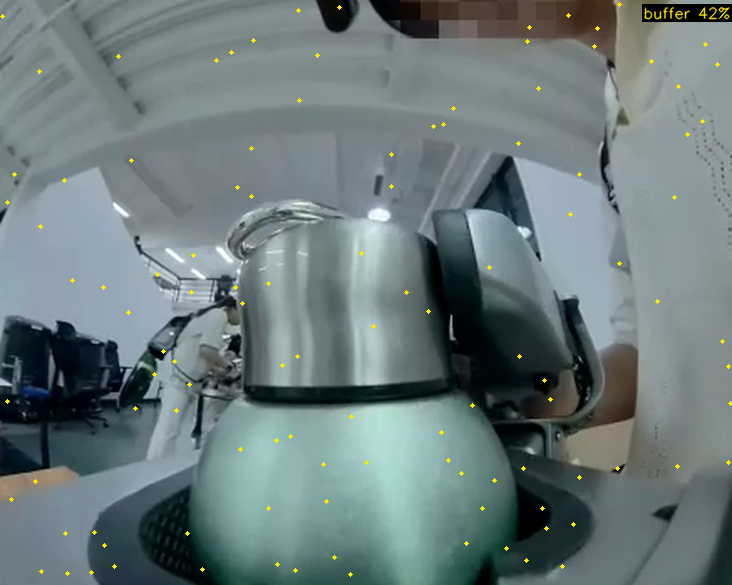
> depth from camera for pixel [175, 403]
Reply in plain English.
By my estimate, pixel [175, 403] is 116.1 cm from the camera.
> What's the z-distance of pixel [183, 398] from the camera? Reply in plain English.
The depth at pixel [183, 398] is 119.9 cm.
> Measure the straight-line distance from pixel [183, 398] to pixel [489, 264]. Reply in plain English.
In the real scene, pixel [183, 398] and pixel [489, 264] are separated by 170.4 cm, point to point.
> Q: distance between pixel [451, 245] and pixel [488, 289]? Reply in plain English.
As the crow flies, pixel [451, 245] to pixel [488, 289] is 1.6 cm.
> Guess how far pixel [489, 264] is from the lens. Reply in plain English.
The distance from the camera to pixel [489, 264] is 6.8 cm.
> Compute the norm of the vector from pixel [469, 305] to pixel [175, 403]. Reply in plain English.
The Euclidean distance from pixel [469, 305] to pixel [175, 403] measures 170.4 cm.
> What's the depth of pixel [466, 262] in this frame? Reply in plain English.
Pixel [466, 262] has a depth from the camera of 6.8 cm.
